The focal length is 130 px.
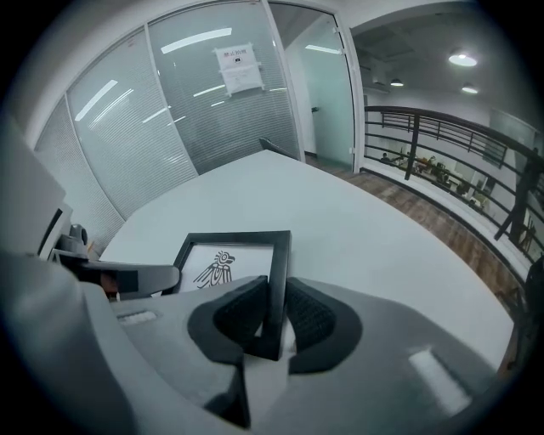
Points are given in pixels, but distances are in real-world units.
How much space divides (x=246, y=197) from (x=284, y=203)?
0.114m

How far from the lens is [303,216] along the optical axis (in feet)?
0.777

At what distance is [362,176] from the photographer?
181.7 centimetres

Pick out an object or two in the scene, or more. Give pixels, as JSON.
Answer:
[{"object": "black railing", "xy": [442, 140]}]

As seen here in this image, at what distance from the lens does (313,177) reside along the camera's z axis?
13.37 inches

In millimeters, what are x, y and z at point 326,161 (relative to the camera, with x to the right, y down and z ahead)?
(1130, -1087, 2458)

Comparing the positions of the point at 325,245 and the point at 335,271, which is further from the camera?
the point at 325,245

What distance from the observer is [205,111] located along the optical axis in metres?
0.894

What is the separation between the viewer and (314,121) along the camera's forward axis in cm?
219.0

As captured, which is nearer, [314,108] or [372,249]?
[372,249]

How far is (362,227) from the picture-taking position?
184 millimetres

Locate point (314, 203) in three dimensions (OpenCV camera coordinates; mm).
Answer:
(87, -20, 256)

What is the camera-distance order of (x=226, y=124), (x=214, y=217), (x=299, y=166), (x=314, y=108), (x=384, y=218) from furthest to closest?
1. (x=314, y=108)
2. (x=226, y=124)
3. (x=299, y=166)
4. (x=214, y=217)
5. (x=384, y=218)

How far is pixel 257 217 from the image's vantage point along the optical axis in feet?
0.864

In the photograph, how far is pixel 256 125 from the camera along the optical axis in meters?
1.114

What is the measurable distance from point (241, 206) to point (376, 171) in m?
2.337

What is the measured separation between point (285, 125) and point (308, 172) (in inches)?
45.66

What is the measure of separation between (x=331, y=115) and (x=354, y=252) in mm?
2501
